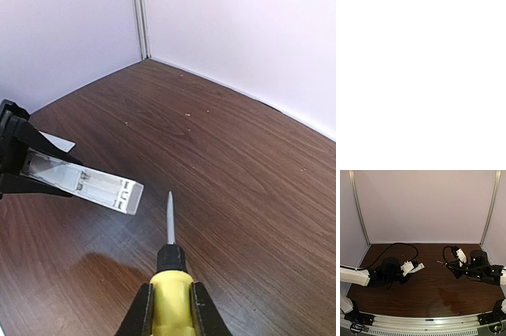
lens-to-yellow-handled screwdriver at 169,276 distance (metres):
0.088
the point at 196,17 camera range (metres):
0.580
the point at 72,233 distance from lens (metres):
0.343
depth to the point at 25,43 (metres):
0.524
